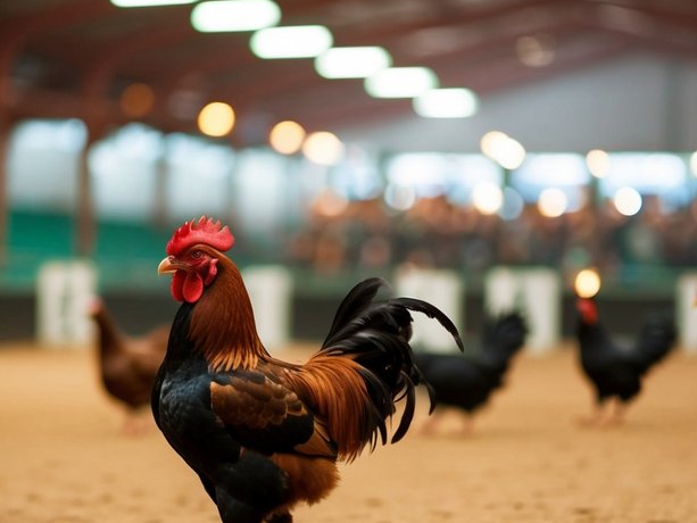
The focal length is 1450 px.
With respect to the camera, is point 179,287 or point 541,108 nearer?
point 179,287

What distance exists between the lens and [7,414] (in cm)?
1573

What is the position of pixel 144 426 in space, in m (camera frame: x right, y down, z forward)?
(-2.08, 1.69, 14.64)

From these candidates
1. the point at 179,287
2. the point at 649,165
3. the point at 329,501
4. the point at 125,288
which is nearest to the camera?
the point at 179,287

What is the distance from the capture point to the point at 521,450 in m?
13.6

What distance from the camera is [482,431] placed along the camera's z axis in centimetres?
1526

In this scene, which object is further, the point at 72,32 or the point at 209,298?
the point at 72,32

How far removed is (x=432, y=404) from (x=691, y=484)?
4263 millimetres

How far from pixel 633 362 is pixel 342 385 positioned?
9884 millimetres

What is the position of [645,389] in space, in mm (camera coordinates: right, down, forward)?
(4210, 1824, 20891)

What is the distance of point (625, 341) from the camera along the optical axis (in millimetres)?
30240

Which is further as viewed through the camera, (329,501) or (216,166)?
(216,166)

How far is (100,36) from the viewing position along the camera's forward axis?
119 ft

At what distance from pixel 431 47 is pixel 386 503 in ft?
106

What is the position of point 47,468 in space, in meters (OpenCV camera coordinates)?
(-2.45, 1.69, 11.59)

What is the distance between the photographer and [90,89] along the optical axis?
35845 millimetres

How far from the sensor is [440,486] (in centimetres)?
1105

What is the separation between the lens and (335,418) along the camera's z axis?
21.1 feet

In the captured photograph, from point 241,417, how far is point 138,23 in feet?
101

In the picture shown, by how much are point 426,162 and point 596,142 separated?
533 cm

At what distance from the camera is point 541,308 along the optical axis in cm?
2847

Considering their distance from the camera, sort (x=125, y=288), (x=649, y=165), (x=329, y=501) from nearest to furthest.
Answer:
(x=329, y=501) → (x=125, y=288) → (x=649, y=165)

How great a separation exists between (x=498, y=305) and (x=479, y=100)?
17066 mm
